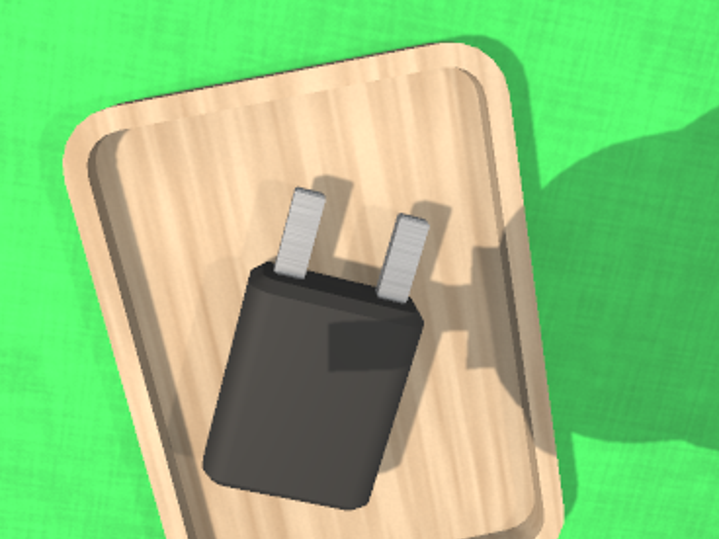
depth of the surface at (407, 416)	18.8 cm
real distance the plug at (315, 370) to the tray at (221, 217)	3.8 cm
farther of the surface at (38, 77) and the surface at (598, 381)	The surface at (598, 381)
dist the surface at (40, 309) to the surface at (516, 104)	11.3 cm
